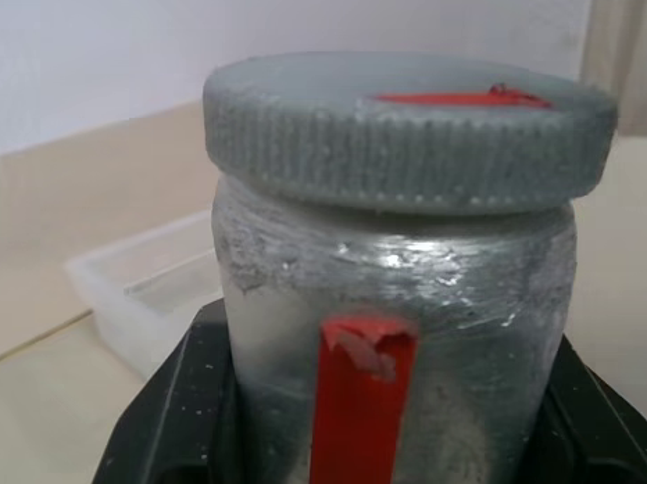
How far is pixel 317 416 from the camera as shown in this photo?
0.059 metres

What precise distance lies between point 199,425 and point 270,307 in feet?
0.051

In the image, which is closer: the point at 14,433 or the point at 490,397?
the point at 490,397

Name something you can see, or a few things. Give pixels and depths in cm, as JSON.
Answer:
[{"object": "box", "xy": [147, 289], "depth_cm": 29.3}, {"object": "jar", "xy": [397, 400], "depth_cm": 5.8}]

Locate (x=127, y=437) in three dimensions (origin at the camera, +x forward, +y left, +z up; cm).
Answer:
(6.0, 2.2, -2.2)

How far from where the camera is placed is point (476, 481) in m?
0.064

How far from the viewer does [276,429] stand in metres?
0.064

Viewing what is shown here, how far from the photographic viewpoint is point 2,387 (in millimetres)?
241

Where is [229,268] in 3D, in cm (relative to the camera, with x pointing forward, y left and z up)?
(6.3, 1.1, -0.3)

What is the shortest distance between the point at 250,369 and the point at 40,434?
191 millimetres

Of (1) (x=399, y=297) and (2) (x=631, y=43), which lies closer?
(1) (x=399, y=297)

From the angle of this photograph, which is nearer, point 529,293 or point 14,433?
point 529,293

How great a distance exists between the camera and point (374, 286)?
0.184 ft

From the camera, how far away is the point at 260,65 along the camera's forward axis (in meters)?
0.070

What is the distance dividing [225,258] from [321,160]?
0.058 feet

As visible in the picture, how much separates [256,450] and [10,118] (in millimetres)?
692

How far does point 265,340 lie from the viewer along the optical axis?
2.42 inches

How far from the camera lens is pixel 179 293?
0.295 metres
